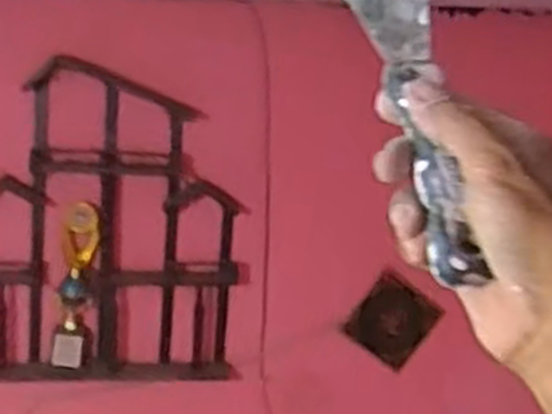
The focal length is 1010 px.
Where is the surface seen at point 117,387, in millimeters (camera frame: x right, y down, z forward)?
(-387, 443, 2544)

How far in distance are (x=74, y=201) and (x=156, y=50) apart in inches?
16.24

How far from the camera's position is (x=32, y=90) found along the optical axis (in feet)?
7.963

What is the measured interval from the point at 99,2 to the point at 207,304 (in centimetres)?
78.0

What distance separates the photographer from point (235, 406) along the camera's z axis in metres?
2.591

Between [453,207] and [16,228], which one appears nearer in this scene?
[453,207]

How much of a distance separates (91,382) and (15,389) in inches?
7.49

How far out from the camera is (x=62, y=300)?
2502 millimetres

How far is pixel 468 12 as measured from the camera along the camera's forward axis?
2.472 m

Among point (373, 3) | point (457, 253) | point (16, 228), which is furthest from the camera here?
point (16, 228)

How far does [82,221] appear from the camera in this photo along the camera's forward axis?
2478mm

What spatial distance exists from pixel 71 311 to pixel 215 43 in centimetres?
73.5

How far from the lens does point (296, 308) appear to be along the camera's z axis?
2.581 m

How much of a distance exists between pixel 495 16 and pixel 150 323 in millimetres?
1137

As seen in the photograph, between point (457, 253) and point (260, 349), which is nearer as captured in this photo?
point (457, 253)

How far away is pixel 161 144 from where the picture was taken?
247.6 centimetres

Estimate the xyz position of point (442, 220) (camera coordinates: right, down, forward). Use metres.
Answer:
(0.064, 0.005, 0.386)

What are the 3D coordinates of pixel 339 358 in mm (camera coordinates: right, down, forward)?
(165, 389, 2613)

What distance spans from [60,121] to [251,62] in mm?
474

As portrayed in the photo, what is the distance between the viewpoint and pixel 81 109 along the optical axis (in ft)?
8.045

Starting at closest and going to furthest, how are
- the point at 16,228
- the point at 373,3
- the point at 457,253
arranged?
the point at 457,253
the point at 373,3
the point at 16,228

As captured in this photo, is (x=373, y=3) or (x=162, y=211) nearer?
(x=373, y=3)

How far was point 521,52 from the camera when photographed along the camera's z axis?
244.9 cm
